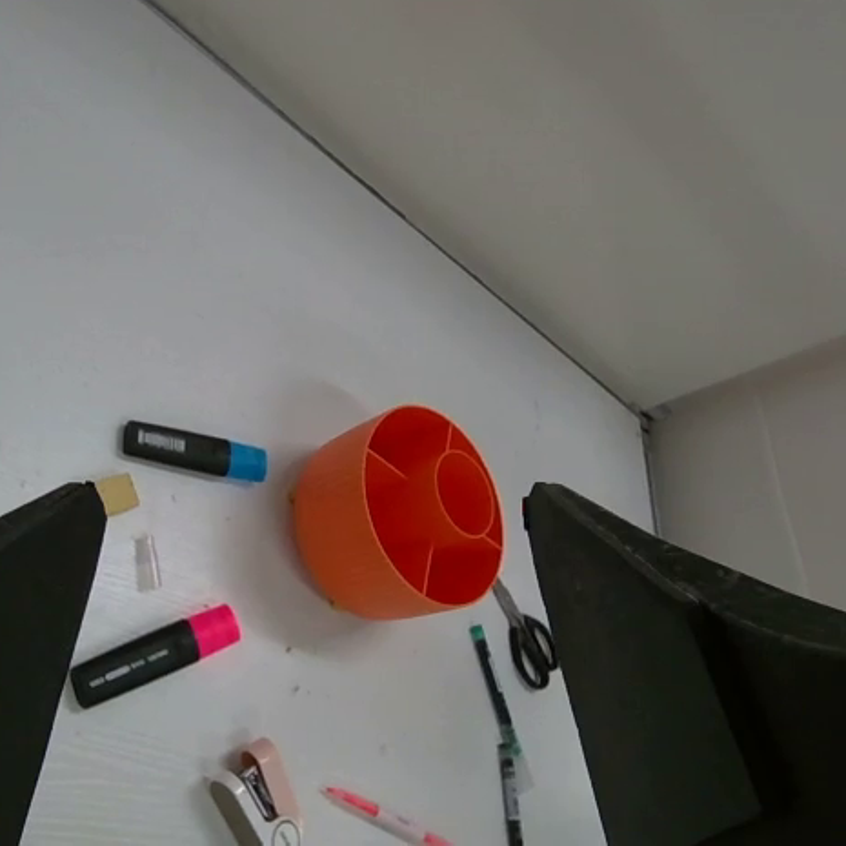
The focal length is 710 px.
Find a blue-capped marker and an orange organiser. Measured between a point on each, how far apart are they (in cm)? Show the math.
Blue-capped marker: pixel (173, 446), depth ≈ 46.5 cm
Orange organiser: pixel (399, 517), depth ≈ 48.5 cm
Difference in the image plane ≈ 15.7 cm
Depth difference = 48.5 - 46.5 = 2.0 cm
Total distance = √(difference in the image plane² + depth difference²) = √(15.7² + 2.0²) = 15.8 cm
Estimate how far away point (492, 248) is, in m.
0.839
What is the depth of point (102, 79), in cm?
55.7
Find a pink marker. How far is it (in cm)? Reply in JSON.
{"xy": [375, 814], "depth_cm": 48.7}
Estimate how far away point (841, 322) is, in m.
0.866
